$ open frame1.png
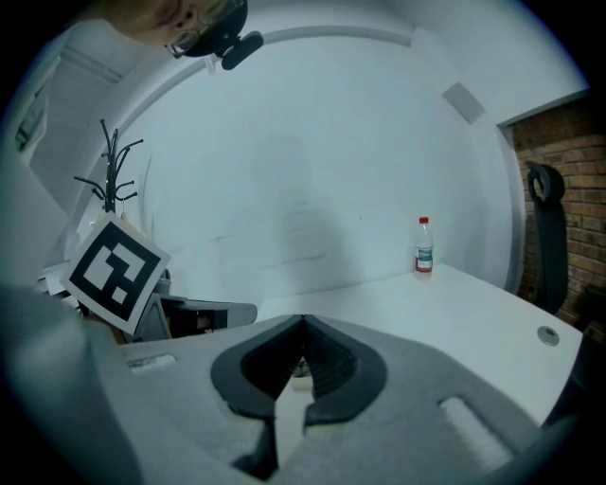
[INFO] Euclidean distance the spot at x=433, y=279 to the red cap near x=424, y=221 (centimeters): 22.1
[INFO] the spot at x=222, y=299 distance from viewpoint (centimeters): 58.4
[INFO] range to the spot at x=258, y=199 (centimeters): 52.7
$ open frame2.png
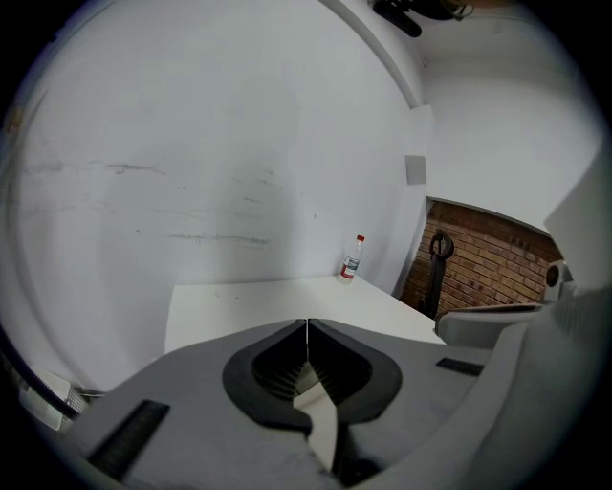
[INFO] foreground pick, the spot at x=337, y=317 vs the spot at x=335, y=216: spot at x=337, y=317
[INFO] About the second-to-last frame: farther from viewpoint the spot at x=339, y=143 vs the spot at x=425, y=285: spot at x=339, y=143
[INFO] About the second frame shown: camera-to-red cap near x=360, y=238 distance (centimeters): 59.7
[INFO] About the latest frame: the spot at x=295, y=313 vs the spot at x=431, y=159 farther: spot at x=431, y=159
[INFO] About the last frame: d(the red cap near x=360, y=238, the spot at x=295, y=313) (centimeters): 40.9
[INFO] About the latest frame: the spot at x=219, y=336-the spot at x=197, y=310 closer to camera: spot at x=219, y=336
